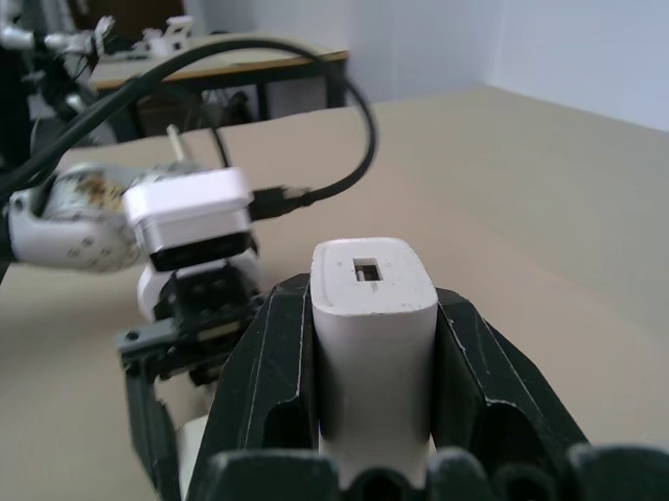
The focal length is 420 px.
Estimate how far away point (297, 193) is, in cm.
21.0
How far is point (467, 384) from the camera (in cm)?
6.2
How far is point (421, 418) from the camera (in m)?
0.08
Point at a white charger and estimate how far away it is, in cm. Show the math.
Pixel: (372, 289)
Edge pixels: (320, 363), (431, 362)
Apparent size = sqrt((431 - 320)^2 + (363 - 362)^2) = 111 px
Real size ≈ 1.9 cm
Distance from the camera = focal length * real size / apparent size = 420 * 1.9 / 111 = 7.2 cm
